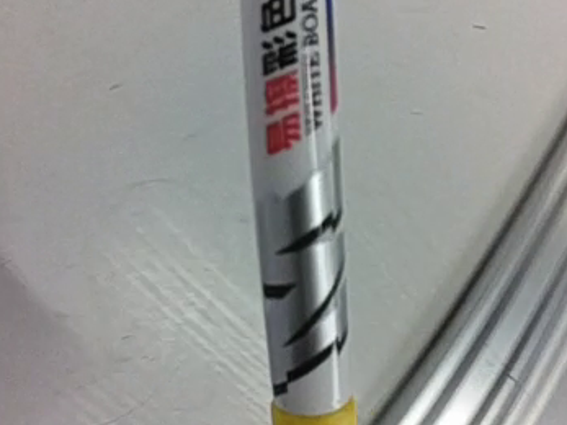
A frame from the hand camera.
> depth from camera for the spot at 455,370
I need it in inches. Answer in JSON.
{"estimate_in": 10.0}
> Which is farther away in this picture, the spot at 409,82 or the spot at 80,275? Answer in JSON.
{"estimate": "spot at 409,82"}
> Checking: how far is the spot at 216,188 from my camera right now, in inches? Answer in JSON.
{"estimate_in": 8.3}
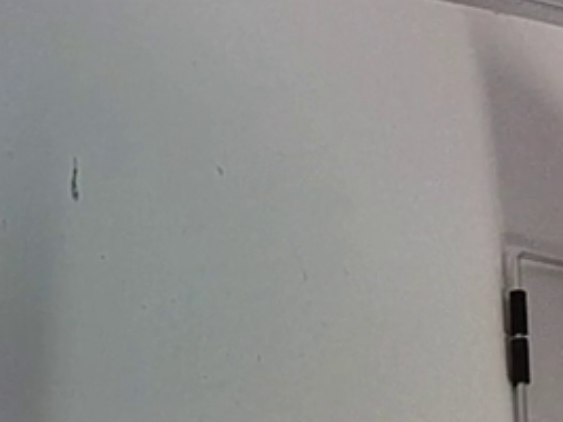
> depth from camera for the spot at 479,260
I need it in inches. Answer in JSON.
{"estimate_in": 17.2}
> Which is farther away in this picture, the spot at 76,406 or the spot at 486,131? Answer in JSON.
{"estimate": "spot at 486,131"}
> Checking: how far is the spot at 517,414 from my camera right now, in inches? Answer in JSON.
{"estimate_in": 15.5}
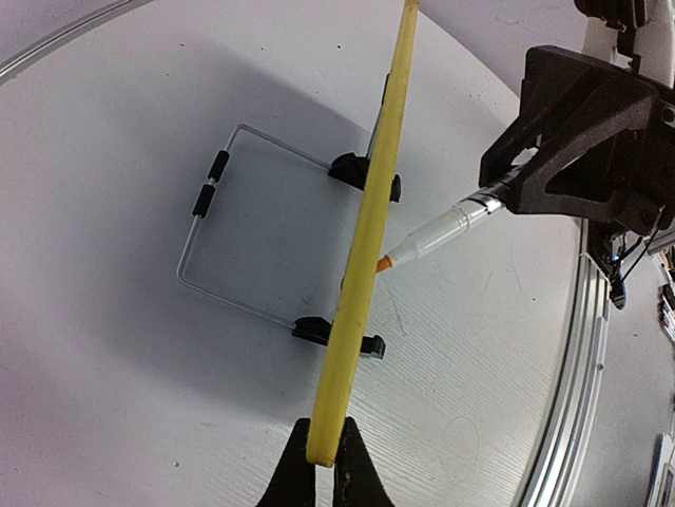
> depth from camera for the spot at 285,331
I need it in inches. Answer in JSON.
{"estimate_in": 10.6}
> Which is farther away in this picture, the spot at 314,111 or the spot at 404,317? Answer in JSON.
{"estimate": "spot at 314,111"}
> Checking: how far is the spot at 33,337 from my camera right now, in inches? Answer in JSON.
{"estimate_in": 7.5}
